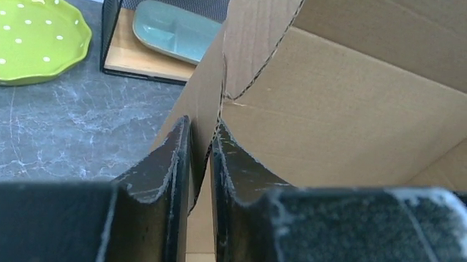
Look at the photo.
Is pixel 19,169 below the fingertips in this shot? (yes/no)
yes
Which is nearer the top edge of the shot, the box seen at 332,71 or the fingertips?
the box seen at 332,71
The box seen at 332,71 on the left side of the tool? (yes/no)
no
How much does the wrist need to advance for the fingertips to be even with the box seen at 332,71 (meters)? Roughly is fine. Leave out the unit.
0.05
